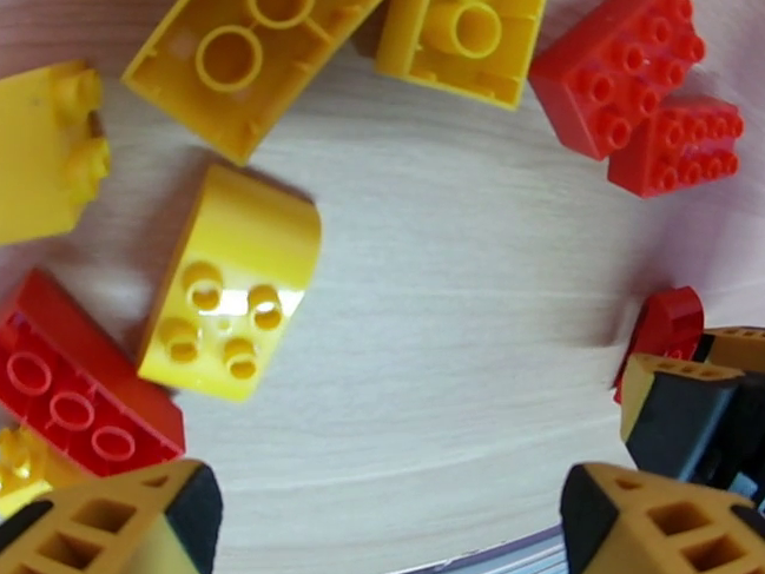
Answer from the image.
Query: In this photo, would you say the red lego at pixel (40, 356) is down or up from the big yellow lego at pixel (11, 154)?
Result: Down.
Query: The gripper won't move. Which way, right or left in this image, does the big yellow lego at pixel (11, 154) have to travel to get in line with it?
Result: Right.
Query: In the camera view, which horizontal direction from the red lego at pixel (40, 356) is the gripper in?
Result: Right.
